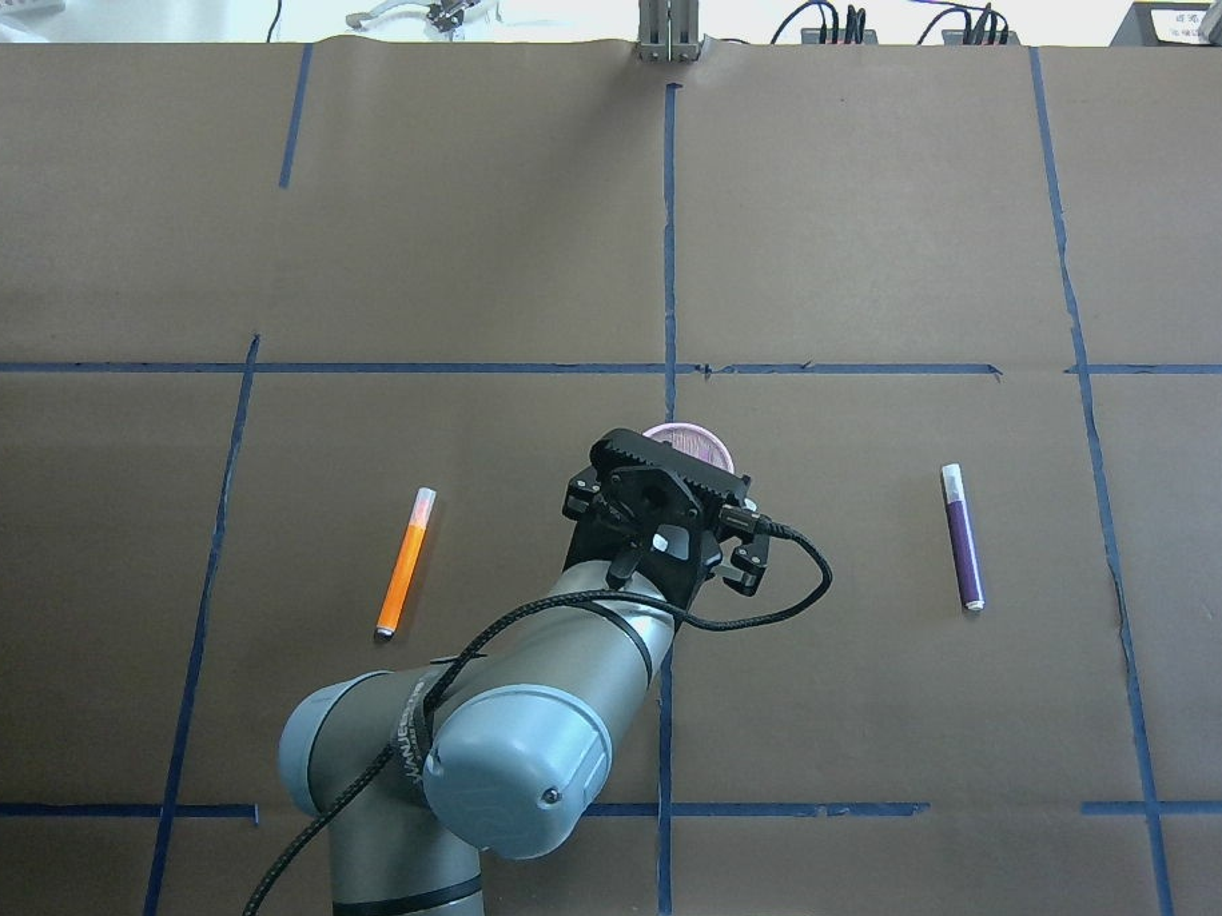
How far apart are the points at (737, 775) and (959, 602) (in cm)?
24.4
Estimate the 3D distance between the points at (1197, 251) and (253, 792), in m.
1.011
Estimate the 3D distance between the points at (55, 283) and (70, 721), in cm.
44.0
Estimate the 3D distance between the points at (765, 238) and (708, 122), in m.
0.159
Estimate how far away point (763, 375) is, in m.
0.898
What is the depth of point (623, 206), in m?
0.967
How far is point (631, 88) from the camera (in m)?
1.018
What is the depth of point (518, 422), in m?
0.880
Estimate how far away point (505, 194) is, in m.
0.972
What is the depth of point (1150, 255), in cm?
94.5
